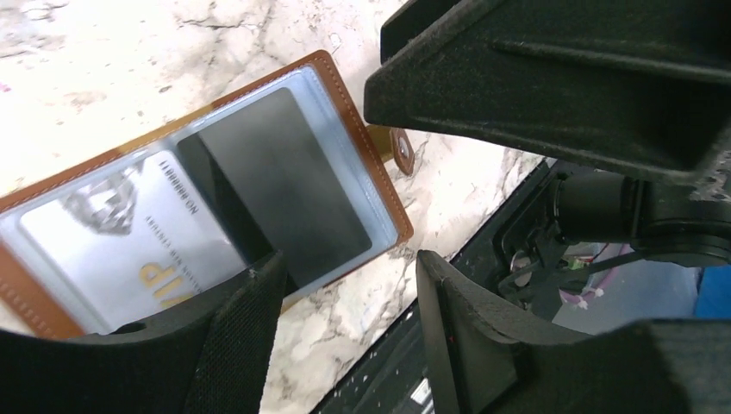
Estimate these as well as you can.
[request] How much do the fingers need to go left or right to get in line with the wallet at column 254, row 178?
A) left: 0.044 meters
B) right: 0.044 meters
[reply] A) left: 0.044 meters
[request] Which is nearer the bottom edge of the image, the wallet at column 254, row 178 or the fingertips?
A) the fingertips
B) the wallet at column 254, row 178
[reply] A) the fingertips
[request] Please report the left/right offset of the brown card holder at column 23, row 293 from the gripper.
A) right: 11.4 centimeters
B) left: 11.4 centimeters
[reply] B) left: 11.4 centimeters
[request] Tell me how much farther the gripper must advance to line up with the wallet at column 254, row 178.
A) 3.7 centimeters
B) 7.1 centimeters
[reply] A) 3.7 centimeters
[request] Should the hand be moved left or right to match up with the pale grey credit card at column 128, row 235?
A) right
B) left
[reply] B) left
